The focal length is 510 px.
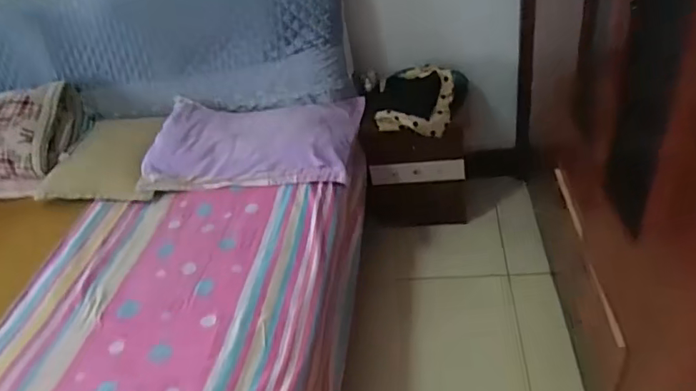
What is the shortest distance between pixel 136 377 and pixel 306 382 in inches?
14.69

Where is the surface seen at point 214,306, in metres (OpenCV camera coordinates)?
(-0.330, 0.274, 1.265)

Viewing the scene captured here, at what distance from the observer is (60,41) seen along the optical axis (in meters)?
1.903

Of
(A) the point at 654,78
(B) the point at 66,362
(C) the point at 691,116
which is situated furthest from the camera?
(B) the point at 66,362

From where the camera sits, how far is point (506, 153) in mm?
2218

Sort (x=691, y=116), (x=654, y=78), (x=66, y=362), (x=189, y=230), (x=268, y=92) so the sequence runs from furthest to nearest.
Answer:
(x=268, y=92) > (x=189, y=230) > (x=66, y=362) > (x=654, y=78) > (x=691, y=116)

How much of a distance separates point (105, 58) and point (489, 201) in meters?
1.561

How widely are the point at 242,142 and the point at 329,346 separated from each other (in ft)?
2.351

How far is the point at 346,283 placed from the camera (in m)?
1.449

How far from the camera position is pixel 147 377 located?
1.116 meters

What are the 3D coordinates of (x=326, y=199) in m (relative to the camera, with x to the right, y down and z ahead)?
(-0.063, 0.012, 1.526)

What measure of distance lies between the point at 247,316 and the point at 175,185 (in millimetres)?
627

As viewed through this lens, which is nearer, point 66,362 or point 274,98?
point 66,362

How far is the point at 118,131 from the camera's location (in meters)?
1.815

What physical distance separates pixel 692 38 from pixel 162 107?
1705 millimetres

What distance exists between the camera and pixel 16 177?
1715 millimetres

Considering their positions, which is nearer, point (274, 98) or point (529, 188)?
point (274, 98)

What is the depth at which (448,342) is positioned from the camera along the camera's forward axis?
157.1 centimetres

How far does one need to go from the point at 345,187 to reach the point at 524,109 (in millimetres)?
964

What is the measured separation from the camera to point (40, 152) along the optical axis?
173.1 centimetres

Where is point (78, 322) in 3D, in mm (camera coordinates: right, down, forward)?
(-669, 314, 1274)

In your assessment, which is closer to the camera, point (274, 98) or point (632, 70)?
point (632, 70)

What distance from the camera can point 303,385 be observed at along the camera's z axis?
1112 mm
